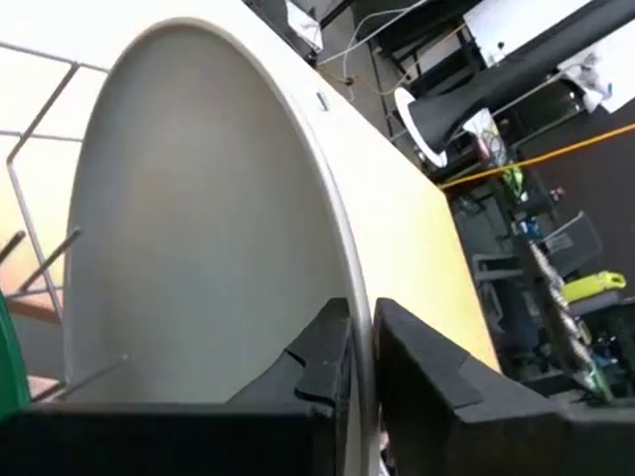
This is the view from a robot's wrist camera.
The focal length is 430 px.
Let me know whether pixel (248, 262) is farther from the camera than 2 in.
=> Yep.
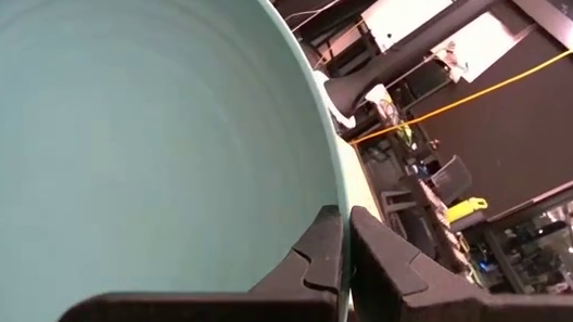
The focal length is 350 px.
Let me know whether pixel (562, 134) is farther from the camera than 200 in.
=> Nope.
